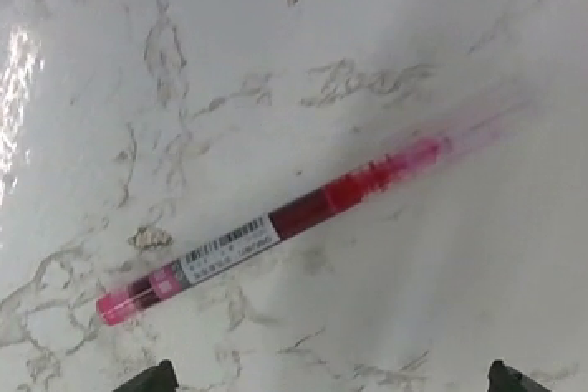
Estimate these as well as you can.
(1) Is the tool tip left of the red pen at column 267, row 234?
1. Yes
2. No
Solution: 2
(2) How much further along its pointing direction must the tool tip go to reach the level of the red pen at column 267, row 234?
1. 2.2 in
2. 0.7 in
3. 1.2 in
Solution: 1
